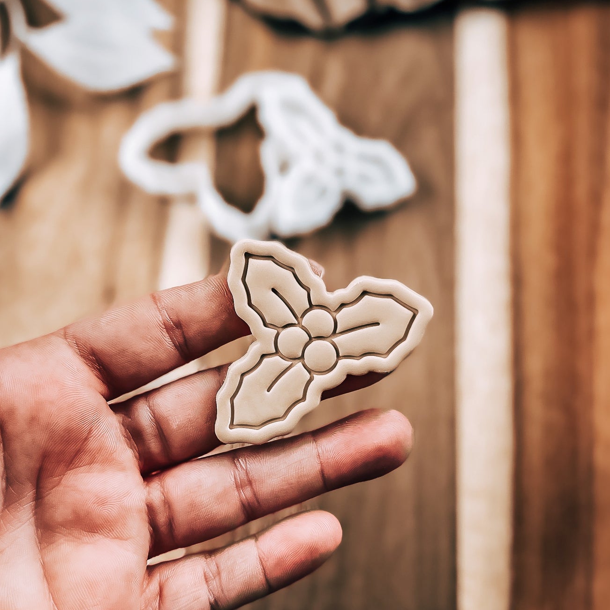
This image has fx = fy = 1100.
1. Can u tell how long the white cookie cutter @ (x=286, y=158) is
8.4 centimeters
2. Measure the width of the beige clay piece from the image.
5.1 centimeters
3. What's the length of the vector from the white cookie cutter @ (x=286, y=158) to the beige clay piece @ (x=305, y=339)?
7.9 centimeters
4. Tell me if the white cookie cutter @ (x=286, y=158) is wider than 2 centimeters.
Yes
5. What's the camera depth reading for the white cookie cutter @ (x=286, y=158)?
31.6 centimeters
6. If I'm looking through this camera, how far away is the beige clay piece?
25.8 centimeters
